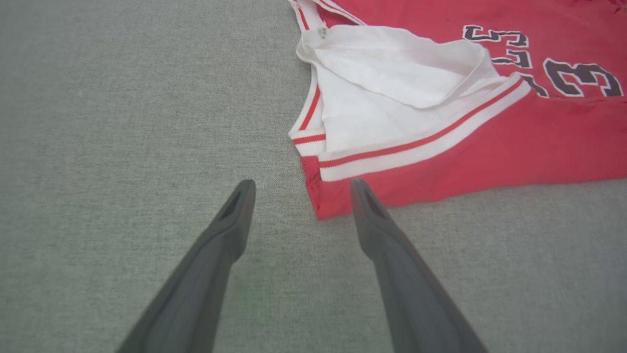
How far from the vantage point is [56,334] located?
11.3cm

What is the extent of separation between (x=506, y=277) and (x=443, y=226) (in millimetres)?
47

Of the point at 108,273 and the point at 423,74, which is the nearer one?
the point at 108,273

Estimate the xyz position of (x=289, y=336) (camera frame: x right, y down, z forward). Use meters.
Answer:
(-0.012, 0.089, 0.123)

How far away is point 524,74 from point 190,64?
27.9cm

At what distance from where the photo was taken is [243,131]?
0.162 metres

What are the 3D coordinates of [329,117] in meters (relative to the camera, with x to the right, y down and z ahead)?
(0.011, -0.031, 0.156)

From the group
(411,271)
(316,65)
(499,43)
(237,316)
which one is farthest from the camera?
(499,43)

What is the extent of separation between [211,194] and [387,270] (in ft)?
0.371

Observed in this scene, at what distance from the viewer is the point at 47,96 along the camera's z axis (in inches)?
6.62

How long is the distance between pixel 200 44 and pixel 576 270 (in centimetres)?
31.5

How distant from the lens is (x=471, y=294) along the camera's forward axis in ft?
0.443

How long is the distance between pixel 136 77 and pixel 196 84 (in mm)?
47

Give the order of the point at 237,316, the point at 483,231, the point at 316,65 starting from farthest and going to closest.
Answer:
the point at 316,65, the point at 483,231, the point at 237,316

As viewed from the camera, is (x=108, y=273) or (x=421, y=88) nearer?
(x=108, y=273)

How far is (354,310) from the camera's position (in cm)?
12.9

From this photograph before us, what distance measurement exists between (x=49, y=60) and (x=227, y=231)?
24.1cm

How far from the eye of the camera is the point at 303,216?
14.3cm

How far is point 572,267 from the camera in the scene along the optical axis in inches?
5.69

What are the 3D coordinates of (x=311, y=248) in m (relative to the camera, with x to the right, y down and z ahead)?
(-0.001, 0.047, 0.137)

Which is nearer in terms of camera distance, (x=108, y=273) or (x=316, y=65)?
(x=108, y=273)

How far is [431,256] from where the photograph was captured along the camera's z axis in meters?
0.140

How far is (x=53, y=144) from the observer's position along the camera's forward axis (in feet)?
0.499
